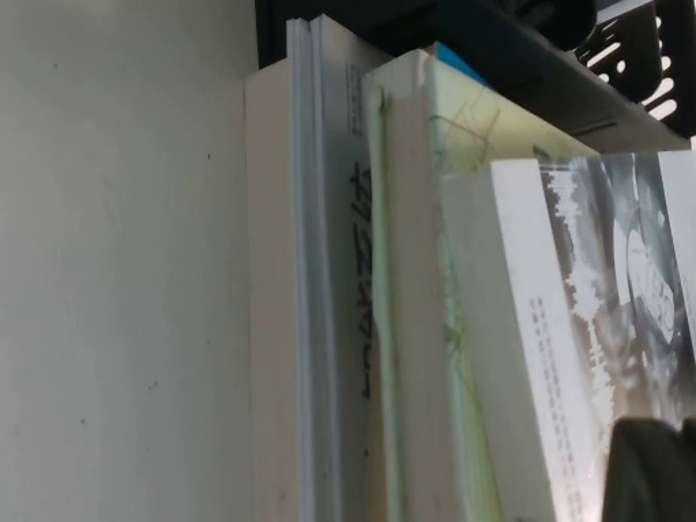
how far the point at (207, 53) from the point at (245, 451)
(A) 8.4 cm
(B) 14.7 cm
(C) 25.6 cm
(B)
Tell me if the point at (207, 53) is beyond 70 cm from the camera.
(A) No
(B) Yes
(A)
Find the distance between the point at (181, 450) and the camera.
(A) 27.2 cm
(B) 14.4 cm
(A)
Can you tell me whether the point at (462, 248) or the point at (244, 93) is closer to the camera?
(A) the point at (244, 93)
(B) the point at (462, 248)
(B)
Could you check if the point at (83, 241) is closer to the camera than 42 cm?
(A) No
(B) Yes
(B)
Using depth, how far is the point at (83, 241) from the point at (181, 450)?
(A) 3.6 cm
(B) 1.7 cm
(C) 7.5 cm
(C)
